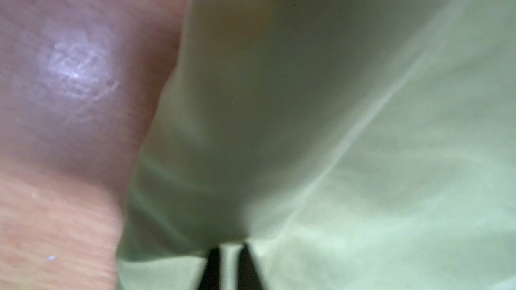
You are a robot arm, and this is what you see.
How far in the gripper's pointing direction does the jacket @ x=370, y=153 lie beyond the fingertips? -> 1.4 centimetres forward.
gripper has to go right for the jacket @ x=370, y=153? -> yes
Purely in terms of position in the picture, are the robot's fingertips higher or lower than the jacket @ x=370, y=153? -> Lower.
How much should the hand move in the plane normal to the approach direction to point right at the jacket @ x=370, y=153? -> 5.0 centimetres right, 3.3 centimetres up.
